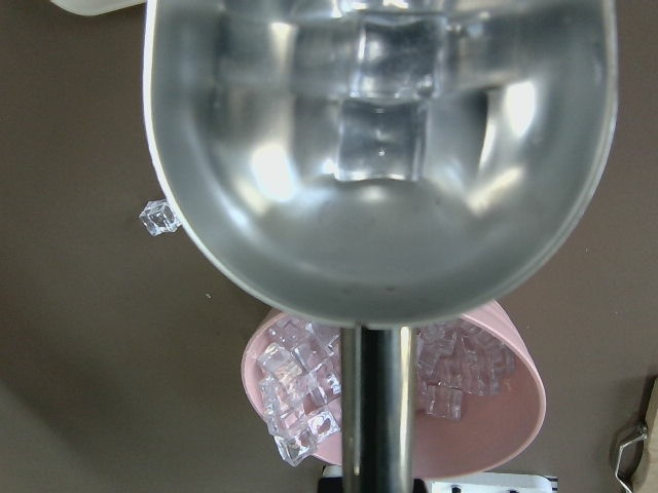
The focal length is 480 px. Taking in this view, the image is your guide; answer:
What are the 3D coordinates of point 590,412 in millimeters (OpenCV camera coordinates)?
(235, 151, 428)

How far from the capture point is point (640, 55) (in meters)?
0.248

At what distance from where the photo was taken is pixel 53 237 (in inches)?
16.25

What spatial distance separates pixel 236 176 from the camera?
0.107 metres

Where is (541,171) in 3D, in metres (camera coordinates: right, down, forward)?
(0.046, -0.016, 0.103)

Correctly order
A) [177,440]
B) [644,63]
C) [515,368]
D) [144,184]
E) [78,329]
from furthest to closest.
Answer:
[177,440]
[78,329]
[144,184]
[515,368]
[644,63]

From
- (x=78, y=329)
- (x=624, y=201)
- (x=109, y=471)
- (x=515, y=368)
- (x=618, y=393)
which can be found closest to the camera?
(x=624, y=201)

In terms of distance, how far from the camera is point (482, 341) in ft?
1.102

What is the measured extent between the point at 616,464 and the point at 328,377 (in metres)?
0.307

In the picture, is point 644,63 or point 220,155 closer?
point 220,155

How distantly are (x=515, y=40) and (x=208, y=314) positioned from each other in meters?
0.386

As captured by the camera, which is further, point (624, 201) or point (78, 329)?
point (78, 329)

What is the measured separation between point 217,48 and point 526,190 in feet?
0.246

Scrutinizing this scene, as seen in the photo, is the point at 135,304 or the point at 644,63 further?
the point at 135,304

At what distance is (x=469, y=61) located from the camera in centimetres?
11.0

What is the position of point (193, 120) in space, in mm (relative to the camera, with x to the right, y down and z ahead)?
(-30, -27, 105)

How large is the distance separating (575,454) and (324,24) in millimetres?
507

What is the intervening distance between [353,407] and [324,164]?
0.054 meters

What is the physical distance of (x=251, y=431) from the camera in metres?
0.544

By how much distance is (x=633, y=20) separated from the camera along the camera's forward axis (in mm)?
239

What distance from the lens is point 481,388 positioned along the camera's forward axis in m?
0.359

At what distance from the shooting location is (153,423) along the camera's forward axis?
57.5 centimetres

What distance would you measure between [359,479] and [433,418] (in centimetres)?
31.2
